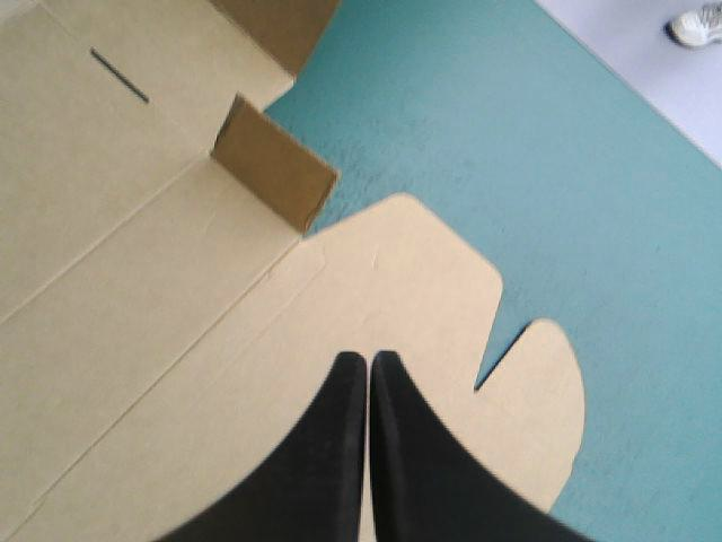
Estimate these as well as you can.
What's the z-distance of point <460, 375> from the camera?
0.441 m
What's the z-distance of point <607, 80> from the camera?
0.572 m
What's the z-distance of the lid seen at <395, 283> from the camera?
0.448 m
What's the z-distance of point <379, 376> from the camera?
0.105 m
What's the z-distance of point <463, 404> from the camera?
0.434 m
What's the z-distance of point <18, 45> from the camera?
0.418 m
